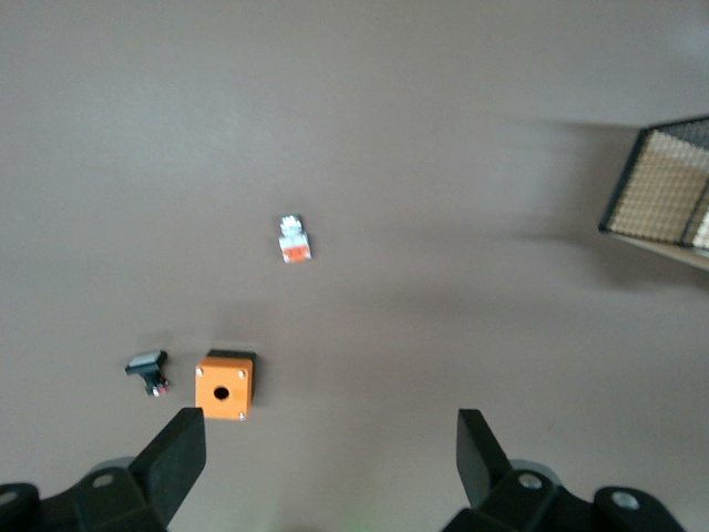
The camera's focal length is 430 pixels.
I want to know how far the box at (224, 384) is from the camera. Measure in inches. About 23.3 inches.
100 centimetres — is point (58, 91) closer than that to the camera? Yes
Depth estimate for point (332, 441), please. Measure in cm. It's about 69.0 centimetres away.
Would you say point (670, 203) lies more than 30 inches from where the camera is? No
